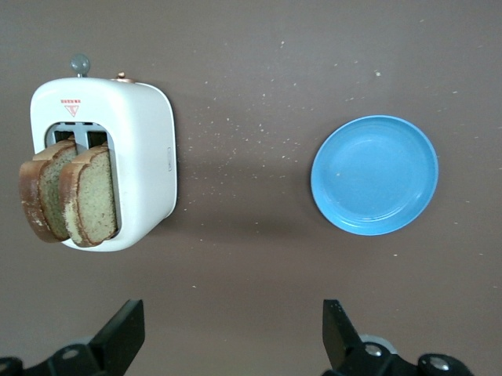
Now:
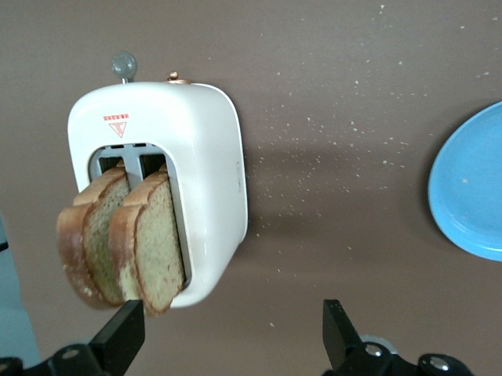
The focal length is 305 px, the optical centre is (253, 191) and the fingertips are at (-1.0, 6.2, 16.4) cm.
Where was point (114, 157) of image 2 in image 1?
[66, 131]
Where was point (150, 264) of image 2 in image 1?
[87, 207]
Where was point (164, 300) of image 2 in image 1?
[97, 236]
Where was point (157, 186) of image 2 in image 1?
[98, 154]
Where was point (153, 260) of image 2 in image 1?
[91, 205]
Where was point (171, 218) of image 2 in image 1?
[108, 179]
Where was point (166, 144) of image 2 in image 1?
[108, 125]
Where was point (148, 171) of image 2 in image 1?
[93, 144]
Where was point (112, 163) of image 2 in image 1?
[65, 136]
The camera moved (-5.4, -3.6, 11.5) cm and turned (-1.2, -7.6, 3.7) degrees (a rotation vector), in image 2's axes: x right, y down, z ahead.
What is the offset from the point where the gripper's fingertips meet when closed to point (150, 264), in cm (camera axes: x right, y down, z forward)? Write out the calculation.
Match in image 1: (87, 207)
Lens distortion: small
Corrected for the turn = (87, 207) rotated by (1.2, 7.6, -3.7) degrees = (137, 209)
Parallax in y = 209 - 264 = -55 px
Pixels from centre = 209 - 191 = 18 px
Depth = (focal length * move down - pixels from centre * move ahead) / parallax = (305 * (-3.6) - 18 * 11.5) / (-55) = (-1098 - 207) / (-55) = -1305 / (-55) = 23.7 cm
Right of the camera = (x - centre x) * depth / focal length = (150 - 253) * 23.7 / 305 = -8.0 cm
Down from the camera = (y - centre y) * depth / focal length = (264 - 191) * 23.7 / 305 = 5.7 cm
Offset = (right, down, depth) - fingertips = (-8.0, 5.7, 23.7) - (-1.0, 6.2, 16.4) = (-7.0, -0.5, 7.3) cm
If I closed now, would that point be between the fingertips? no
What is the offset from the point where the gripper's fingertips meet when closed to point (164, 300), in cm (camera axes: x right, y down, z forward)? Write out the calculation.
Match in image 1: (97, 236)
Lens distortion: small
Corrected for the turn = (97, 236) rotated by (1.2, 7.6, -3.7) degrees = (148, 235)
Parallax in y = 235 - 300 = -65 px
Pixels from centre = 235 - 191 = 44 px
Depth = (focal length * move down - pixels from centre * move ahead) / parallax = (305 * (-3.6) - 44 * 11.5) / (-65) = (-1098 - 506) / (-65) = -1604 / (-65) = 24.7 cm
Right of the camera = (x - centre x) * depth / focal length = (164 - 253) * 24.7 / 305 = -7.2 cm
Down from the camera = (y - centre y) * depth / focal length = (300 - 191) * 24.7 / 305 = 8.8 cm
Offset = (right, down, depth) - fingertips = (-7.2, 8.8, 24.7) - (-1.0, 6.2, 16.4) = (-6.2, 2.6, 8.3) cm
If I closed now, would that point be between the fingertips? no
